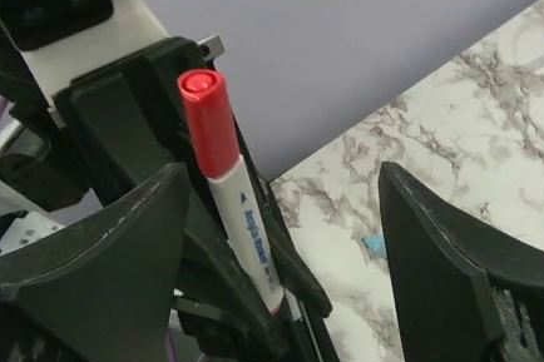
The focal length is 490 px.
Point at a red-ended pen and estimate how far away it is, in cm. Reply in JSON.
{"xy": [203, 88], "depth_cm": 12.3}
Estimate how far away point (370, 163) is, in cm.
67.0
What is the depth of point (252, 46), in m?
0.681
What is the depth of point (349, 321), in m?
0.521
